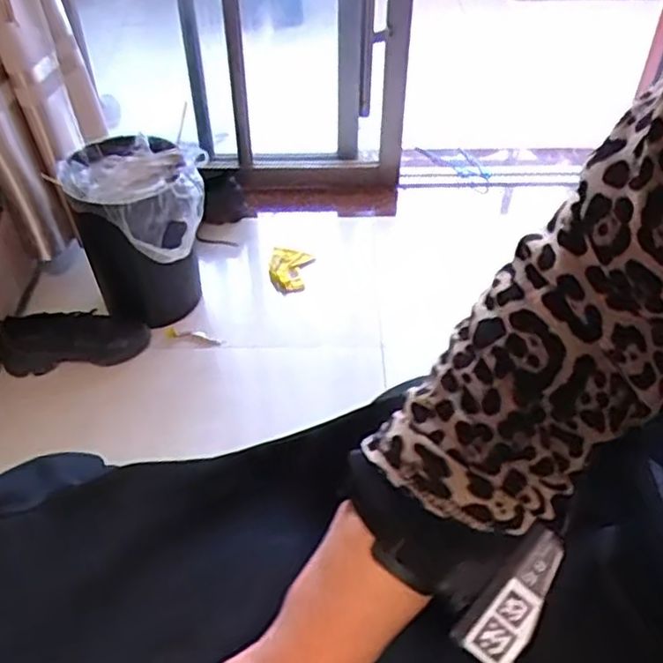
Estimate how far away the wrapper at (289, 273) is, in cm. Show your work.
Edge pixels: (287, 247), (287, 293)
Actual size: about 9.6 cm
Size in pixels = 293 - 247 = 46 px
Focal length: about 700 px
Depth = focal length * actual size / size in pixels = 700 * 9.6 / 46 = 146.1 cm
